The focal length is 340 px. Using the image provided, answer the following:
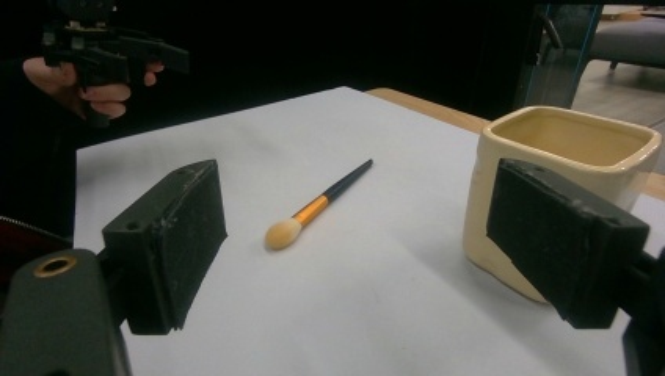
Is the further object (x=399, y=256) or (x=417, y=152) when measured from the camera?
(x=417, y=152)

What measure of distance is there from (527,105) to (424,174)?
1414mm

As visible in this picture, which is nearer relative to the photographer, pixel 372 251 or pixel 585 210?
pixel 585 210

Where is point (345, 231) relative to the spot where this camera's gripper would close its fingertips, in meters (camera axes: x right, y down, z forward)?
(0.004, 0.034, 0.208)

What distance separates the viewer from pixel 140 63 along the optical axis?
39.8 centimetres

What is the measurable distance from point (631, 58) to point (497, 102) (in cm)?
196.3

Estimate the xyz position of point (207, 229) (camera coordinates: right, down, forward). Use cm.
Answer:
(-2.7, 0.9, 7.5)

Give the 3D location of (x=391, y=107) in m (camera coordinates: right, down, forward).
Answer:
(0.105, -0.143, 0.605)

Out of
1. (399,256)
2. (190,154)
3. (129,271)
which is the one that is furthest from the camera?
(190,154)

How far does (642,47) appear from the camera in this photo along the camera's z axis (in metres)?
2.442

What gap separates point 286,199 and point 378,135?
19.8cm

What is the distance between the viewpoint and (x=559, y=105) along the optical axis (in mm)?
1781

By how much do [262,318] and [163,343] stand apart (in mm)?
67

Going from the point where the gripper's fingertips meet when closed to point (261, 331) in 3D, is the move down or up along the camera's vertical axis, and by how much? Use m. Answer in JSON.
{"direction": "down", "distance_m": 0.092}

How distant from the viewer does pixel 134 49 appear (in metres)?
0.376

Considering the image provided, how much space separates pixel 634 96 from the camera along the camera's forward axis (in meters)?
2.422

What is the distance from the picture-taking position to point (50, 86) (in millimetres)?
377

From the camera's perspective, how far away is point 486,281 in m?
0.256

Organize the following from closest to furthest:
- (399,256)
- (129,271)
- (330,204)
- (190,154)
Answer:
(129,271) < (399,256) < (330,204) < (190,154)

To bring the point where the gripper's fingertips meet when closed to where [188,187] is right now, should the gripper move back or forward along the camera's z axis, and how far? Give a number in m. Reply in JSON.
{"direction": "back", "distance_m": 0.043}

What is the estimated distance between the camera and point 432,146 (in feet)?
1.512

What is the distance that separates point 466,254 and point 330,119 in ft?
1.163

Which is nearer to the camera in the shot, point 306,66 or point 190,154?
point 190,154

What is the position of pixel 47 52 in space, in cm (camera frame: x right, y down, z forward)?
(-26.1, -12.5, 31.1)

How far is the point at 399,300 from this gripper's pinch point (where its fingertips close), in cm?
15.9

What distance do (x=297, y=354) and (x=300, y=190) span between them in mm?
201

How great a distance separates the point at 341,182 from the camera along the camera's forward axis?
0.377 metres
